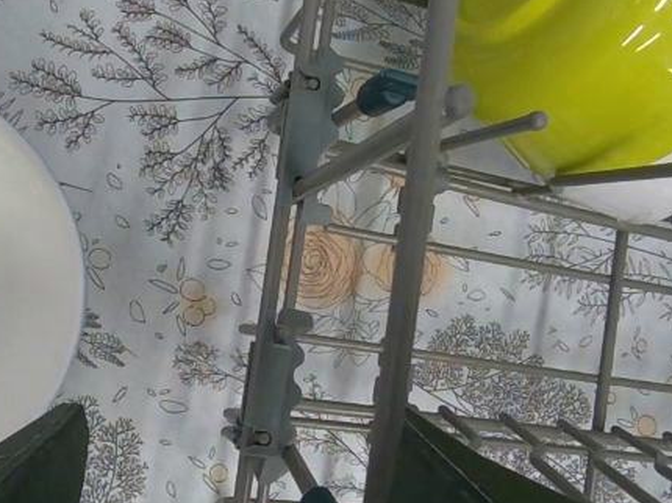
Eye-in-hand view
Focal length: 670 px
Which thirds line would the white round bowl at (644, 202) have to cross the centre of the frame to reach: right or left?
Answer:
left
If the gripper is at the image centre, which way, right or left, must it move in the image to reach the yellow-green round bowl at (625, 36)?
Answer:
right
